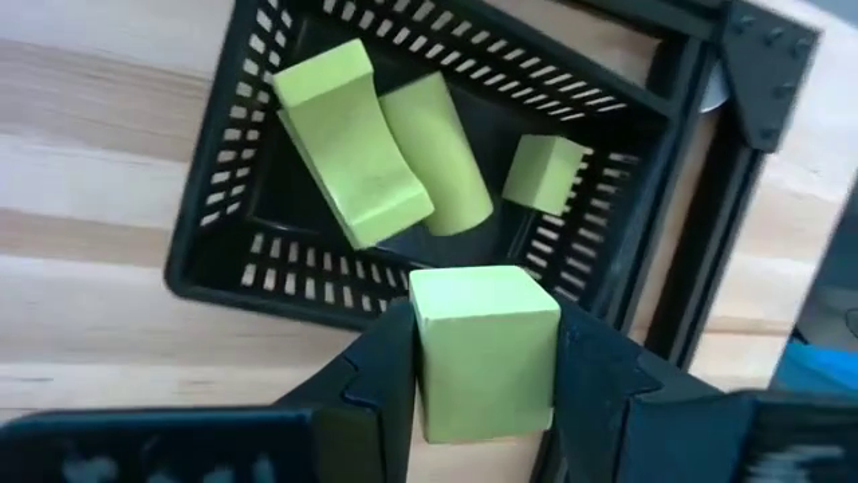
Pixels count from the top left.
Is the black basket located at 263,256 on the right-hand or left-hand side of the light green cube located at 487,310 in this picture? left
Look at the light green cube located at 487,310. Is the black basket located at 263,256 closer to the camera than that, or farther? farther
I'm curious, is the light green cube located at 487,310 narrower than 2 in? yes
